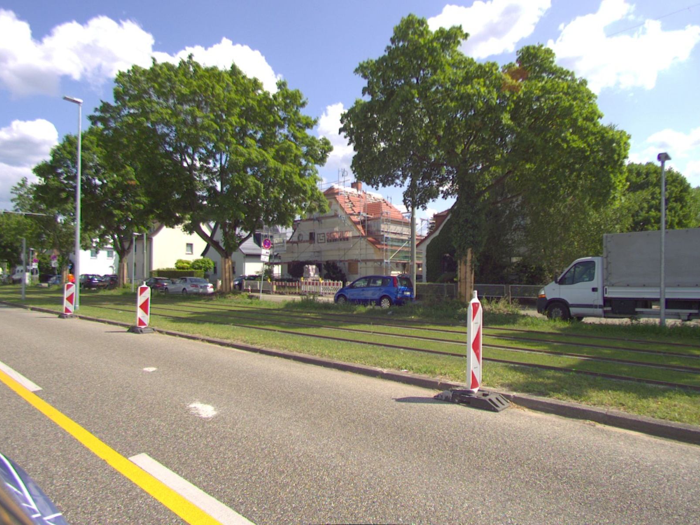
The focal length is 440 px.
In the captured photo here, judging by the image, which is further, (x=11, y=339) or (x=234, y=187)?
(x=234, y=187)

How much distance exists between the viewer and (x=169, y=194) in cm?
2619

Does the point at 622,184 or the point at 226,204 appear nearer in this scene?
the point at 622,184

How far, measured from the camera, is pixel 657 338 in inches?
399

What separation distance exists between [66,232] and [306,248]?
25.8 m

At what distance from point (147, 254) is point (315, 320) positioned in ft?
179

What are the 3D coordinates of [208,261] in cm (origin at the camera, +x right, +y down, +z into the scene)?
(-1597, -15, 4988)

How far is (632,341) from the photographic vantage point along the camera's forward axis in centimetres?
1000

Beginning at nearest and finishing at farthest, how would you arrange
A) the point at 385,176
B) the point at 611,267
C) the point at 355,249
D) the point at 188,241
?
1. the point at 611,267
2. the point at 385,176
3. the point at 355,249
4. the point at 188,241

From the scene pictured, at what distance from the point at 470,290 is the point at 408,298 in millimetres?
2509

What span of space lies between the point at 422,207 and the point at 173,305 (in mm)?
14404

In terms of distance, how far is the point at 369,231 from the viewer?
3915 centimetres

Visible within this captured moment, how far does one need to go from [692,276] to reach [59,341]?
15.9 metres

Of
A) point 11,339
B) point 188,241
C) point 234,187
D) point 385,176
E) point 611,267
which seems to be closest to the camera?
point 11,339

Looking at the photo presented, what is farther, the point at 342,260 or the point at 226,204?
the point at 342,260

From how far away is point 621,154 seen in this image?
42.8 ft

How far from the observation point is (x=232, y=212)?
24318 millimetres

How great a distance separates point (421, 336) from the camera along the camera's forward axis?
35.6ft

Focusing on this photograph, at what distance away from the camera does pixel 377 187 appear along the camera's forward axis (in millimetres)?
19614

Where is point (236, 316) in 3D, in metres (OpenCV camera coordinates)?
(-4.31, 2.01, 16.72)

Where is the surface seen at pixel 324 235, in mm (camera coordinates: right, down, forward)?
(-2309, -2369, 39880)

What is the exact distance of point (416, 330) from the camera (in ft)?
40.1

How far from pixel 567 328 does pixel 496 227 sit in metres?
11.4
